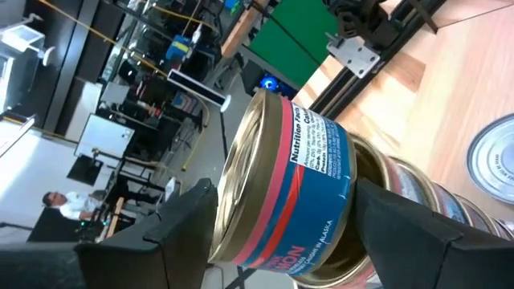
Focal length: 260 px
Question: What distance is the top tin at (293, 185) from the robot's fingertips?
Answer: 0.6 inches

